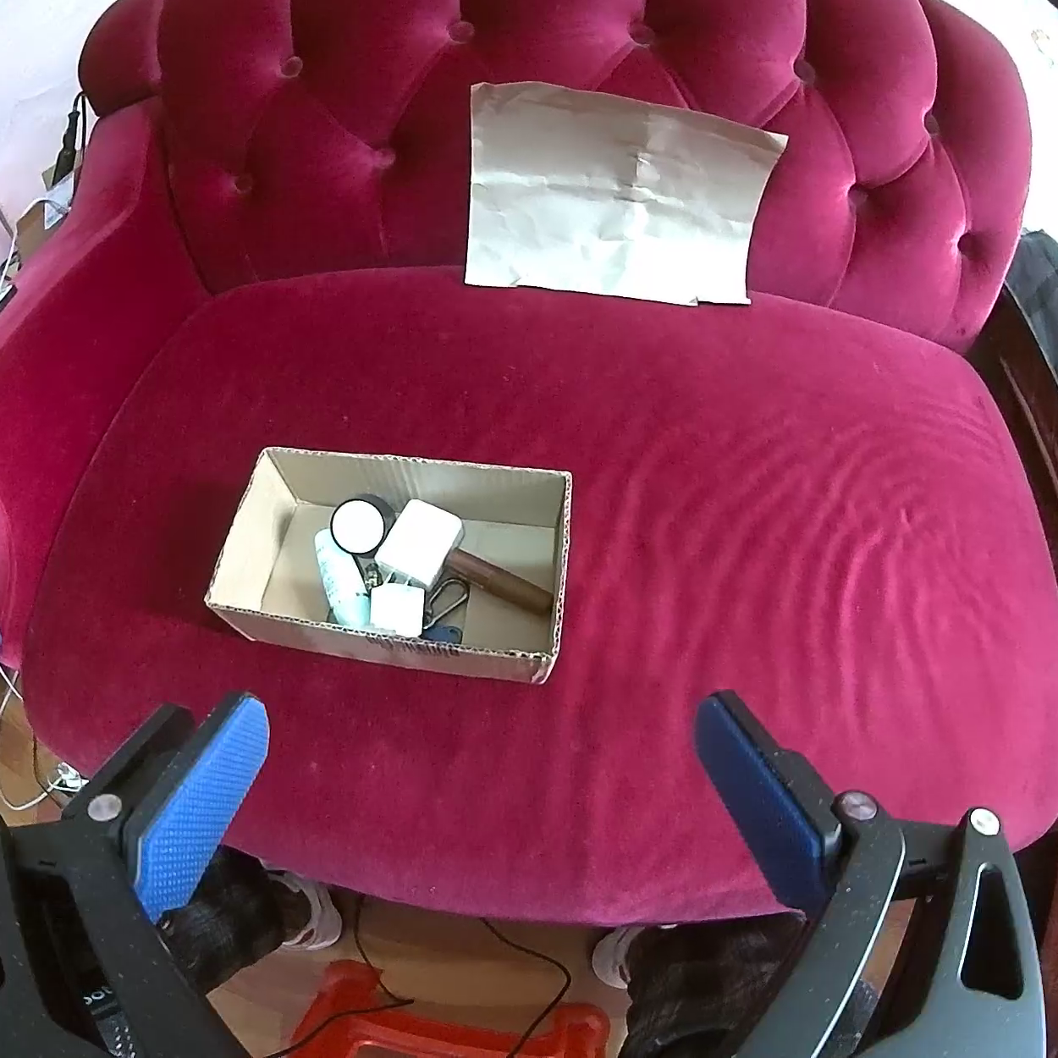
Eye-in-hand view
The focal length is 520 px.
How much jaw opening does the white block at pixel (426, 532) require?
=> 41 mm.
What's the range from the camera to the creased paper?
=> 432 mm.
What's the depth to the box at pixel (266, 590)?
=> 352 mm.
